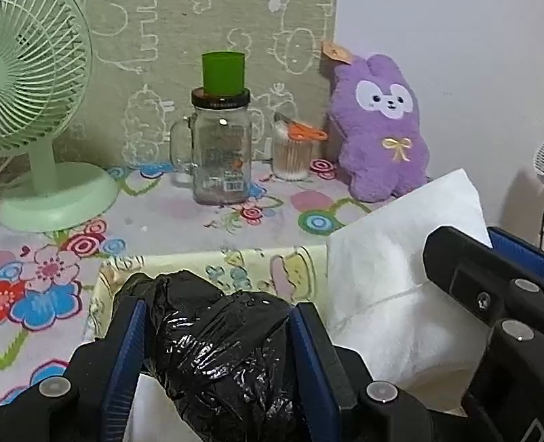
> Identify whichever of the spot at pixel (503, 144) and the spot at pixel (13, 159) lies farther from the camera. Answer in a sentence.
The spot at pixel (503, 144) is further.
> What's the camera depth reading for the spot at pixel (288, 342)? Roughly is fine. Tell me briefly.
Depth: 11 cm.
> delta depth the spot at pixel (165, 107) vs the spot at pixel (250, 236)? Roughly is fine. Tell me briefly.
12 cm.
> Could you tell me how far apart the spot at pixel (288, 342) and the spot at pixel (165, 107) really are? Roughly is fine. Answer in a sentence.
That's roughly 54 cm.
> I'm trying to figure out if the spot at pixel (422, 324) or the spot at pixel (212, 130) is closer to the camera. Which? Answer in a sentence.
That would be the spot at pixel (422, 324).
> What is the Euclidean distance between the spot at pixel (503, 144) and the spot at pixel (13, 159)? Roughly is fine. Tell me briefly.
Around 90 cm.
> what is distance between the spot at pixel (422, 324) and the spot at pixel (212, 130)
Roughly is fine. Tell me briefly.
Straight line: 39 cm.
